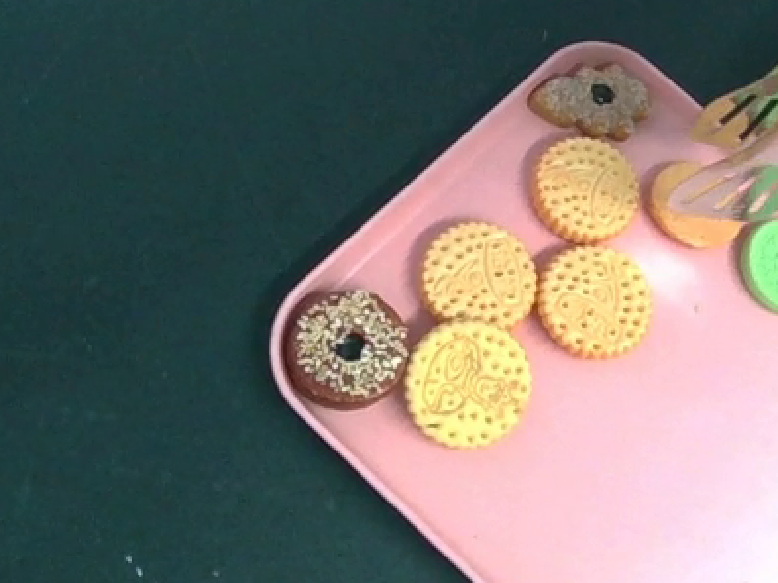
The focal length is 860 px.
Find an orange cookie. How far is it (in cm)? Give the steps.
Location: (582, 171)
Opposite edges: (533, 191), (637, 191)
Span in the image = 637 − 533 = 104 px
True span ≈ 4.6 cm
Depth = focal length × true span ÷ span in the image = 860 × 4.6 ÷ 104 = 38.0 cm
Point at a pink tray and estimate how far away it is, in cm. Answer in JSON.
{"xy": [698, 481], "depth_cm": 33.4}
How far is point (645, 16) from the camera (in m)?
0.423
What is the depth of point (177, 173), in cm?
34.0
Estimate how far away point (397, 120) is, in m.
0.371
